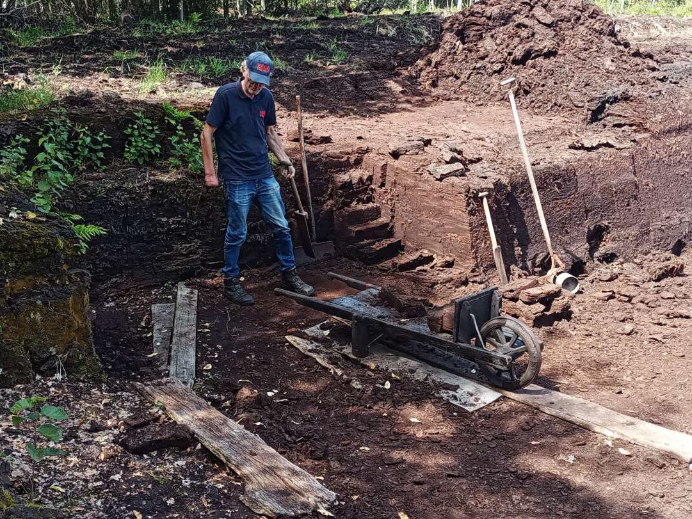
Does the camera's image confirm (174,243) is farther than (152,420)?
Yes

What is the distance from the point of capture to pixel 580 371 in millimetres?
5249

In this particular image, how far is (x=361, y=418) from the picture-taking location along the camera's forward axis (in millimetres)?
4364

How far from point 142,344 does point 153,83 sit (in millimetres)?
4351

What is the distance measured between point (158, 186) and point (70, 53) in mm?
4569

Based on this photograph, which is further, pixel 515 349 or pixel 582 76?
pixel 582 76

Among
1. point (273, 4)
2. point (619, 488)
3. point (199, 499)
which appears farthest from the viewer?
point (273, 4)

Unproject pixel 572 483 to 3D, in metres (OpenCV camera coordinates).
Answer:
(1.25, 1.24, 3.74)

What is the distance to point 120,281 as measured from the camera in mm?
6137

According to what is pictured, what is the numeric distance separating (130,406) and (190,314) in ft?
5.63

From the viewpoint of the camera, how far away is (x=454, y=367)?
482cm

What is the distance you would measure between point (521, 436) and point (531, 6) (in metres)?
8.39

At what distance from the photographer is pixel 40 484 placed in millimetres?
2984

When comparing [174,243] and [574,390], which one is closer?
[574,390]

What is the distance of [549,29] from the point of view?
32.9 feet

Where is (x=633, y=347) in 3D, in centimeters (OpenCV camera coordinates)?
(240, 74, 566)

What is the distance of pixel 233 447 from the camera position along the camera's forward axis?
11.4ft

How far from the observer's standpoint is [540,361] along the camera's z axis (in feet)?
14.6

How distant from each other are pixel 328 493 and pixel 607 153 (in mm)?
5969

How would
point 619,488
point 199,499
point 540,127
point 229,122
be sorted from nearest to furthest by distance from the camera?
point 199,499
point 619,488
point 229,122
point 540,127

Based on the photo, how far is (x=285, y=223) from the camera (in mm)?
5931

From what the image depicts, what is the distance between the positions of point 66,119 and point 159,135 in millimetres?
871

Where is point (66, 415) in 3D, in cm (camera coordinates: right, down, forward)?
(-129, 72, 315)
